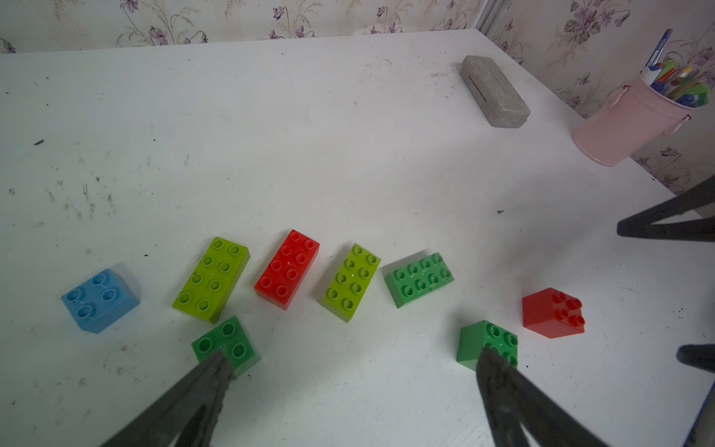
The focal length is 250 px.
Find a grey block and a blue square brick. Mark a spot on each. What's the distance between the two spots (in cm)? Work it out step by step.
Grey block: at (505, 109), depth ~ 42.8 cm
Blue square brick: at (98, 303), depth ~ 18.9 cm
Offset in the image plane ~ 50.9 cm
Depth offset = 42.8 - 18.9 = 23.9 cm
Straight-line distance = sqrt(offset in the image plane**2 + depth offset**2) = sqrt(50.9**2 + 23.9**2) = 56.2 cm
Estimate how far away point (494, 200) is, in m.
0.358
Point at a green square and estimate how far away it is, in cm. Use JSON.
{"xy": [480, 336], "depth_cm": 22.2}
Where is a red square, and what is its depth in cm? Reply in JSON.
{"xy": [552, 309], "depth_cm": 24.6}
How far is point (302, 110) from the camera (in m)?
0.370
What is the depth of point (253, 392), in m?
0.197
